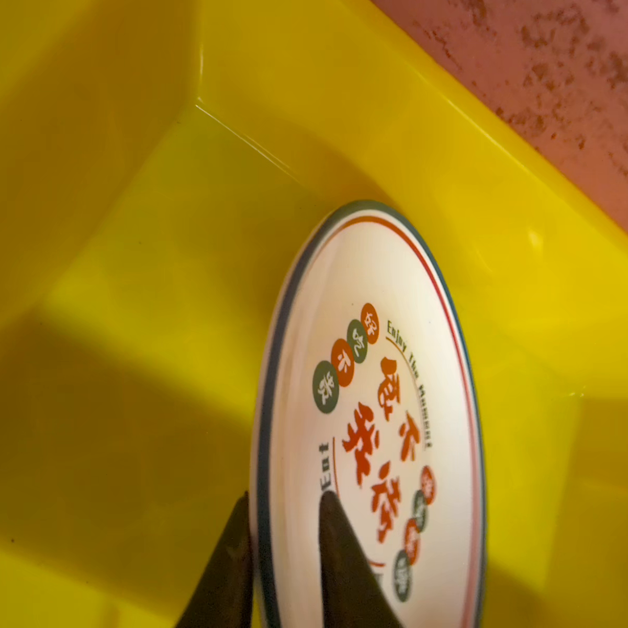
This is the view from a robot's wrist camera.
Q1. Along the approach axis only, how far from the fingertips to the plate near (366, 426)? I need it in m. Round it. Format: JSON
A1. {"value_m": 0.05}

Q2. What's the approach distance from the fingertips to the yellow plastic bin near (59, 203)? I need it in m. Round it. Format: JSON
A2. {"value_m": 0.08}

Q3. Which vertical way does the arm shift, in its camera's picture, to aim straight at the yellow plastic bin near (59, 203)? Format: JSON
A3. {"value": "up"}

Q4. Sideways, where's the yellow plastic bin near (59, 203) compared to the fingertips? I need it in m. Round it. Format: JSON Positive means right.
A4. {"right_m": -0.08}

